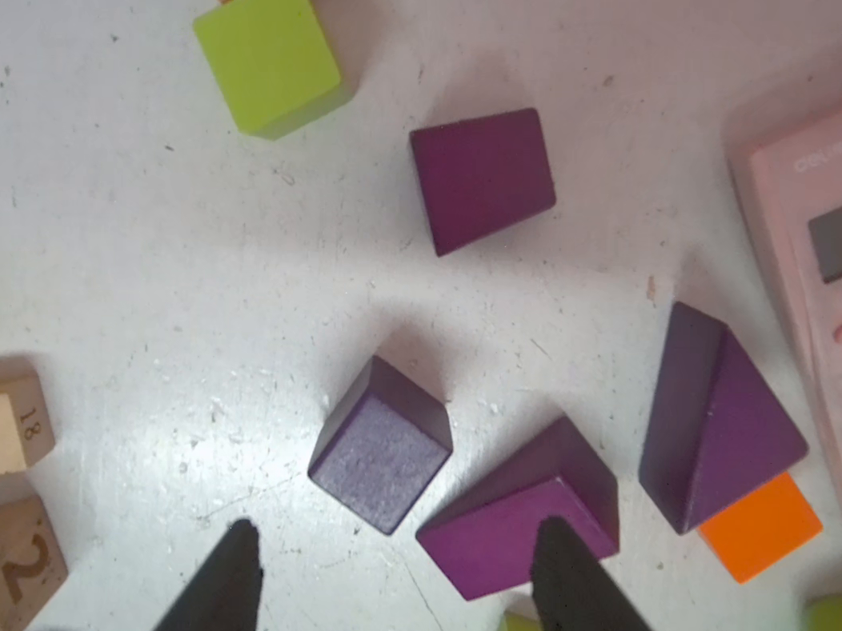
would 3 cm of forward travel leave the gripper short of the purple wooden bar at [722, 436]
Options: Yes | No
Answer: Yes
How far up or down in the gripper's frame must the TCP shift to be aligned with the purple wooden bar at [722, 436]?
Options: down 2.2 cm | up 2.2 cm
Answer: down 2.2 cm
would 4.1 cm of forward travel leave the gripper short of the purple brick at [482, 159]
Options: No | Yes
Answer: Yes
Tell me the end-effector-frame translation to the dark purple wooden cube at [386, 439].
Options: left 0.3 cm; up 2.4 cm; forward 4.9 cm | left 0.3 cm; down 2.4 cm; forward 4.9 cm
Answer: left 0.3 cm; down 2.4 cm; forward 4.9 cm
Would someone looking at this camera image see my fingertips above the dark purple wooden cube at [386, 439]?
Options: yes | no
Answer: no
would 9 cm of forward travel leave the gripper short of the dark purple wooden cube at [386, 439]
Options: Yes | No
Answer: No
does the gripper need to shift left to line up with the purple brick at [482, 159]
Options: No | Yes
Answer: No
